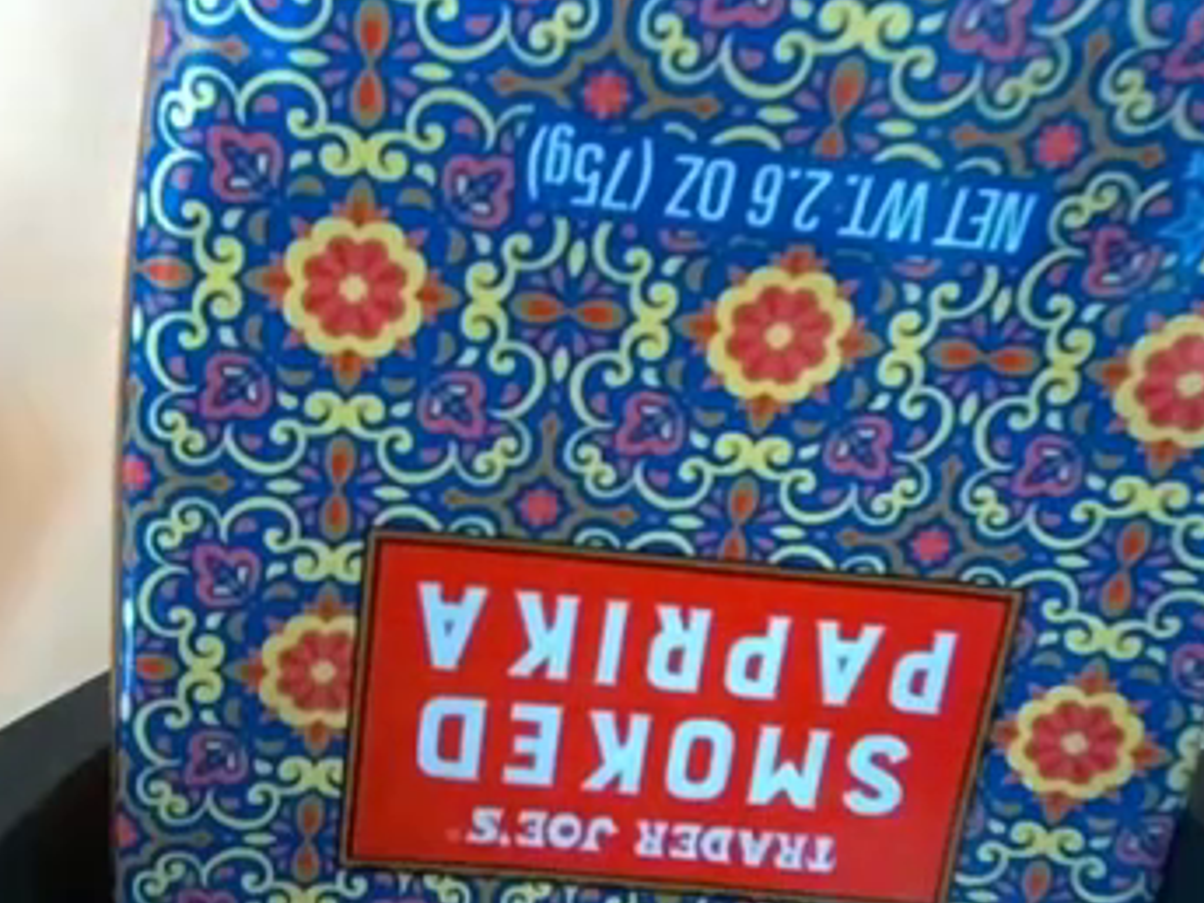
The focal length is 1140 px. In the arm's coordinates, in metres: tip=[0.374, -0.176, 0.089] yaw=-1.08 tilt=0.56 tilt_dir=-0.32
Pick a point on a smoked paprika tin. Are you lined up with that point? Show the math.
Smoked paprika tin: at (750, 204)
Going straight down, the gripper lands at: (332, 631)
Offset right in the image: about -0.018 m (measured parallel to the ground, though from here the point appears right of the landing spot)
Offset up in the image: about 0.031 m
Image right, in the arm's axes = (cos(yaw), sin(yaw)) = (cos(-1.08), sin(-1.08)) = (0.471, -0.882)
Image up, in the arm's axes = (-sin(yaw), cos(yaw)) = (0.882, 0.471)
Move = offset right * image right + offset up * image up = -0.018 * (0.471, -0.882) + 0.031 * (0.882, 0.471) = (0.019, 0.030) m
Goal = tip + move = (0.374, -0.176) + (0.019, 0.030) = (0.393, -0.146) m
Distance to move = sqrt(0.019^2 + 0.030^2) = 0.036 m
Lined up (within 0.02 m)? 0.036 >= 0.02, so no
